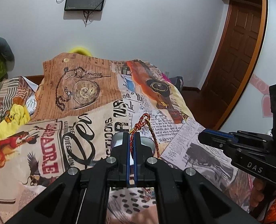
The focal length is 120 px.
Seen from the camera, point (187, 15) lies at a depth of 120.4 centimetres.
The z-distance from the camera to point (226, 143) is 12.5 centimetres.
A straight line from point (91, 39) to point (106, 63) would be 65.8 centimetres long.
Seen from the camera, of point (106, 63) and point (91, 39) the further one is point (91, 39).
